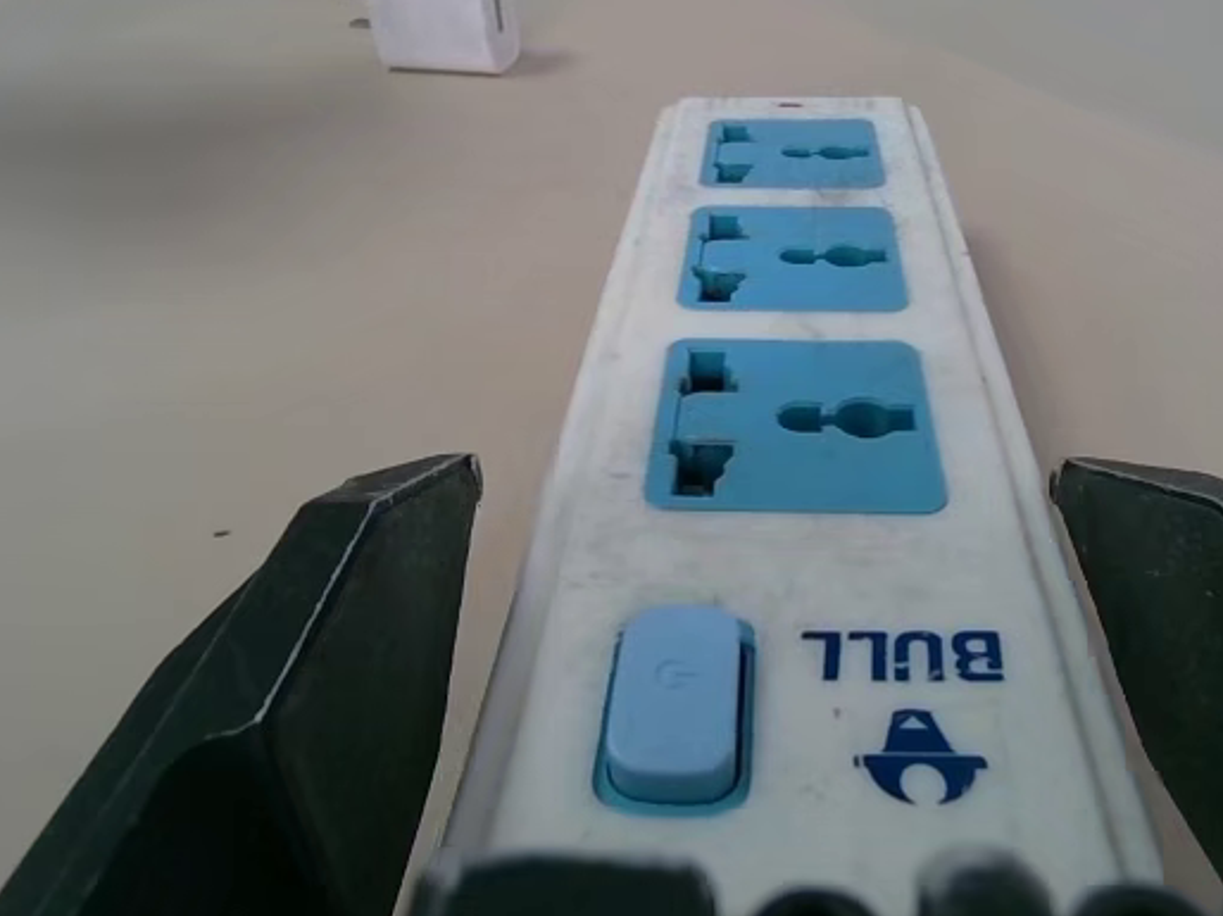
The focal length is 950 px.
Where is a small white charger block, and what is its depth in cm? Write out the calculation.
Location: (434, 10)
Edges: (367, 11), (515, 11)
Size in pixels = 515 - 367 = 148 px
Actual size ≈ 4.6 cm
Distance = focal length · actual size / size in pixels = 950 · 4.6 / 148 = 29.5 cm
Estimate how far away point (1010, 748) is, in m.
0.072
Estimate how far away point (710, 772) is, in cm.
6.9
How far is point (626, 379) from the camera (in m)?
0.114
